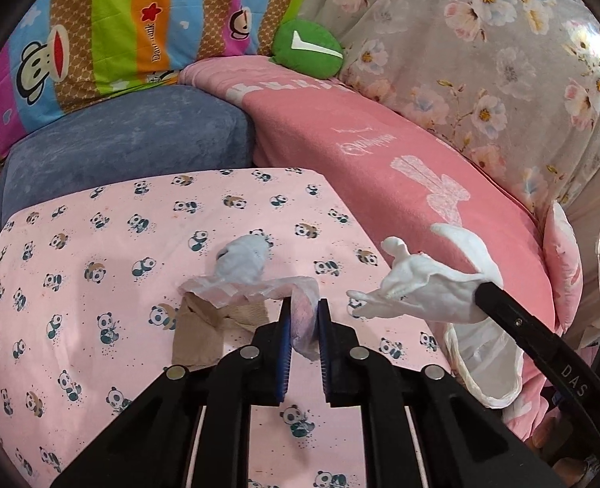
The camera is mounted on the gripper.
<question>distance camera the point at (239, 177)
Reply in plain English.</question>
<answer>In camera coordinates, the point at (239, 177) has a depth of 15.6 in.</answer>
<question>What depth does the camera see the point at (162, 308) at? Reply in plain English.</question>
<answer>Along the camera's viewing axis, the point at (162, 308) is 8.9 in out.</answer>
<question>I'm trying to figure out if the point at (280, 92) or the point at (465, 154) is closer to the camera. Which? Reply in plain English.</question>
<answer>Between the point at (280, 92) and the point at (465, 154), the one closer to the camera is the point at (280, 92).</answer>
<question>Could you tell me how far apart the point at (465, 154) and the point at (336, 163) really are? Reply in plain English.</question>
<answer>The straight-line distance between the point at (465, 154) and the point at (336, 163) is 29.3 in.</answer>
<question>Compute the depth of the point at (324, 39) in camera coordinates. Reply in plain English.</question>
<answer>In this image, the depth of the point at (324, 39) is roughly 33.1 in.</answer>
